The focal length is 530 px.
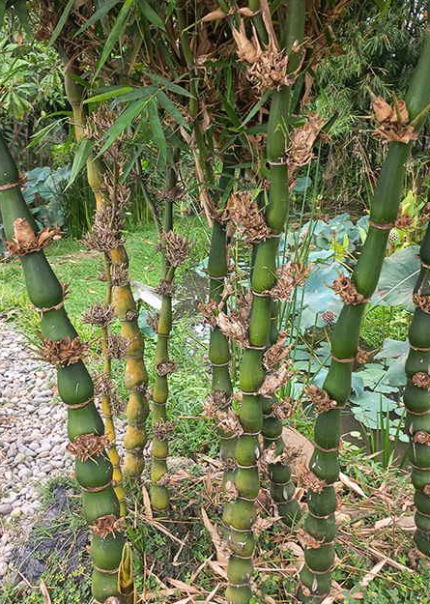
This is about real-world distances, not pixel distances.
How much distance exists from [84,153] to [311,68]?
0.53 meters

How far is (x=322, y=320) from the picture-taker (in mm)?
2884

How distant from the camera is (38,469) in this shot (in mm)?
2097

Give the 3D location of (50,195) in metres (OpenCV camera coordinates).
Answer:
(-1.73, -1.12, 5.51)

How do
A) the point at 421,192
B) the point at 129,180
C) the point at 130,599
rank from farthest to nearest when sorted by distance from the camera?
the point at 421,192 > the point at 129,180 > the point at 130,599

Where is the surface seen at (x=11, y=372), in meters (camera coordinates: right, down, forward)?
(-1.09, 0.38, 2.82)

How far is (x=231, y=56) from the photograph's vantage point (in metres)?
1.07

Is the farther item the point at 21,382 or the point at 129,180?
the point at 21,382

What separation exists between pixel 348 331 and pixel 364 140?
4.17 meters

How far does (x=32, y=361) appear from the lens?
116 inches

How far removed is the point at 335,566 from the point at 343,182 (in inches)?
169

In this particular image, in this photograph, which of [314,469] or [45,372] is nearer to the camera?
[314,469]

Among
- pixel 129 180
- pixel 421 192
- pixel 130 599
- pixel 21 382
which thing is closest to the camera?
pixel 130 599

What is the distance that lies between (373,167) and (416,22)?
1429 mm

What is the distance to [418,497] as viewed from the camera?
1.44m

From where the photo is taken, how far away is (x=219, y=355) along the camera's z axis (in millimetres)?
1362

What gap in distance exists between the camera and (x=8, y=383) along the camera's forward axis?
271cm

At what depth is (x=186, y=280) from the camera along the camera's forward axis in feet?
14.2

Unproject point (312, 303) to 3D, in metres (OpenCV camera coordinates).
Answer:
(0.51, 0.01, 2.78)

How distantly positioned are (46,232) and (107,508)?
1.91ft

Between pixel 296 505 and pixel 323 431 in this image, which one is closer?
pixel 323 431

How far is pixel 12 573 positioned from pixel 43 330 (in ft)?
3.40

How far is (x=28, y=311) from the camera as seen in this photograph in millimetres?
3512
